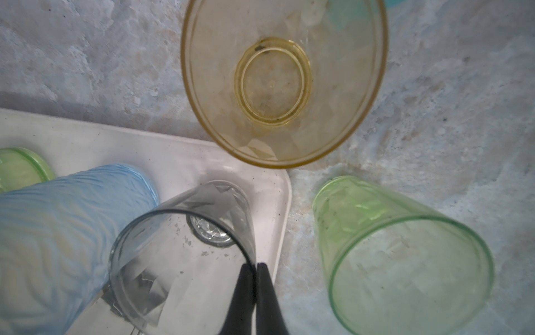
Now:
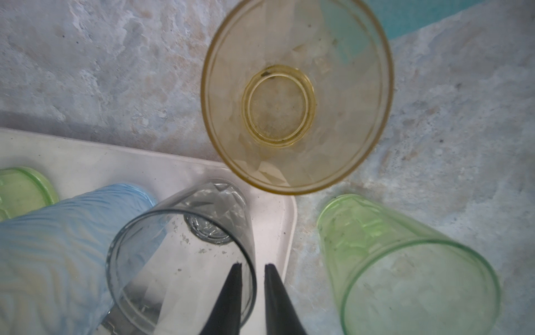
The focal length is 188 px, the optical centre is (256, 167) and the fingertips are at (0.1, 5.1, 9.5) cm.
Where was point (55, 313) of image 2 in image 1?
[45, 283]
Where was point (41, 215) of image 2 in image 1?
[33, 190]
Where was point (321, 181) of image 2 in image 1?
[311, 153]
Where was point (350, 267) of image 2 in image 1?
[340, 245]
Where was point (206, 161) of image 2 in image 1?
[200, 141]
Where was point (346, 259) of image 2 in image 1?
[337, 237]
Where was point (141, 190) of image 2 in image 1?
[135, 171]
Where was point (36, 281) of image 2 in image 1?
[24, 252]
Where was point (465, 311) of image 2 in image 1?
[460, 293]
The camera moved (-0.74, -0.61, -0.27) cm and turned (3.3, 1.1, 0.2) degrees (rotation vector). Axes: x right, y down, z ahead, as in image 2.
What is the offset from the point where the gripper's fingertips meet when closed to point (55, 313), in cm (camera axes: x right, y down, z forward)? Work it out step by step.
In image 1: (45, 283)
Lens distortion: small
Corrected for the turn = (45, 283) rotated by (-3.3, -1.1, -0.2) degrees = (29, 302)
Disparity in x = 29 - 55 = -26 px
Pixels from centre = 29 - 256 = -227 px
Depth = (focal length * move right - pixels from centre * move ahead) / disparity = (188 * (-0.74) - (-227) * (-0.27)) / (-26) = (-139.12 - 61.29) / (-26) = -200.41 / (-26) = 7.7 cm
Right of the camera ≈ -8.2 cm
Down from the camera ≈ 5.6 cm
Offset = (right, down, depth) - fingertips = (-8.2, 5.6, 7.7) - (0.1, 5.1, 9.5) = (-8.3, 0.5, -1.8) cm
Is that point where the fingertips would close? no
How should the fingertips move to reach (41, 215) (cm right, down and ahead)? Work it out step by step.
In image 1: (33, 190)
Lens distortion: small
Corrected for the turn = (33, 190) rotated by (-3.3, -1.1, -0.2) degrees = (22, 203)
Disparity in x = 22 - 41 = -19 px
Pixels from centre = 22 - 256 = -234 px
Depth = (focal length * move right - pixels from centre * move ahead) / disparity = (188 * (-0.74) - (-234) * (-0.27)) / (-19) = (-139.12 - 63.18) / (-19) = -202.3 / (-19) = 10.6 cm
Right of the camera ≈ -12.1 cm
Down from the camera ≈ 2.5 cm
Offset = (right, down, depth) - fingertips = (-12.1, 2.5, 10.6) - (0.1, 5.1, 9.5) = (-12.2, -2.6, 1.1) cm
Is that point where the fingertips would close? no
